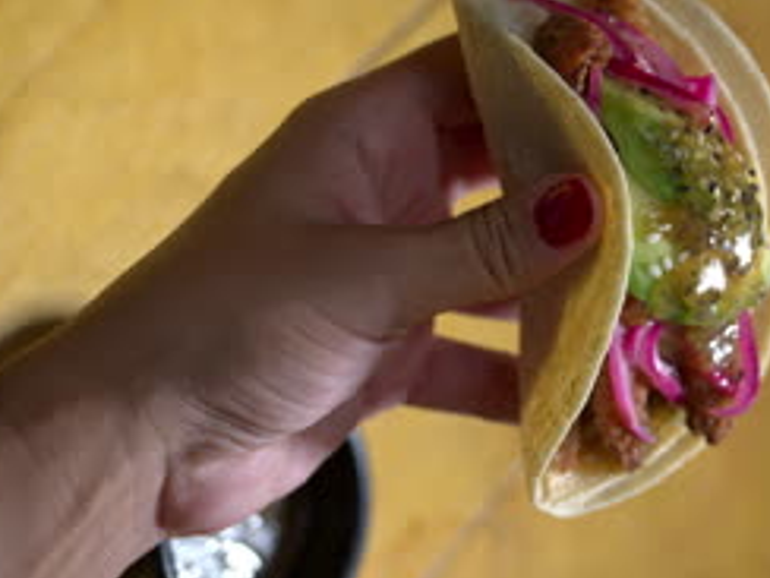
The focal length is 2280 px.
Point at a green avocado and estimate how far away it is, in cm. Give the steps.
Location: (689, 213)
Edge pixels: (639, 90), (730, 320)
Size in the image = √((730 − 639)² + (320 − 90)²) = 247 px
Real size ≈ 5.6 cm
Depth = focal length × real size ÷ size in the image = 2280 × 5.6 ÷ 247 = 51.7 cm
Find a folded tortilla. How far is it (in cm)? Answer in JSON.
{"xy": [579, 143], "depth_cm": 49.8}
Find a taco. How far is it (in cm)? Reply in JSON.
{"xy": [661, 206], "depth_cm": 51.5}
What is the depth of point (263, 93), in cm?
58.5
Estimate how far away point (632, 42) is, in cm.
53.2
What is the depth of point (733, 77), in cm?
55.9
